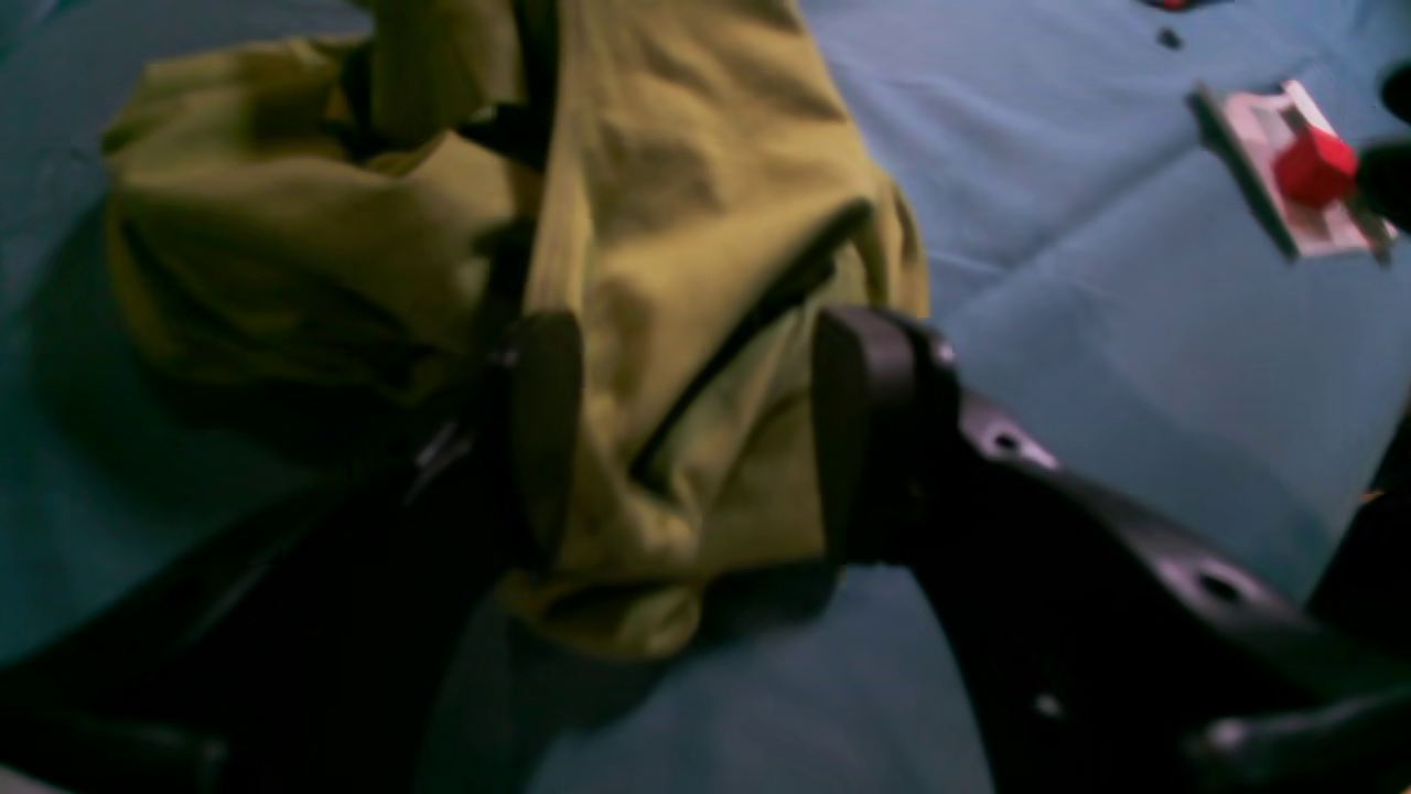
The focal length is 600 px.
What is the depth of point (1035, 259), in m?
0.256
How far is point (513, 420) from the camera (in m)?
0.085
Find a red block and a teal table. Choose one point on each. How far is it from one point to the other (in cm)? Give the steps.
Red block: pixel (1306, 170), depth: about 30.6 cm
Teal table: pixel (1102, 332), depth: about 24.5 cm
Offset across the image: about 17.5 cm
Depth offset = 30.6 - 24.5 = 6.1 cm
Distance = sqrt(offset across the image^2 + depth offset^2) = sqrt(17.5^2 + 6.1^2) = 18.5 cm
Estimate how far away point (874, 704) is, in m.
0.170
